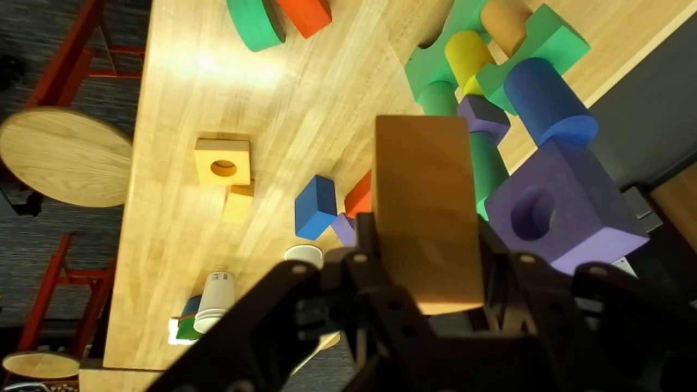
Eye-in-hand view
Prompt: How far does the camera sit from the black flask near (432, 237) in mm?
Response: not found

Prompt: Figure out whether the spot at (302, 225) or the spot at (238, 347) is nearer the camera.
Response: the spot at (238, 347)

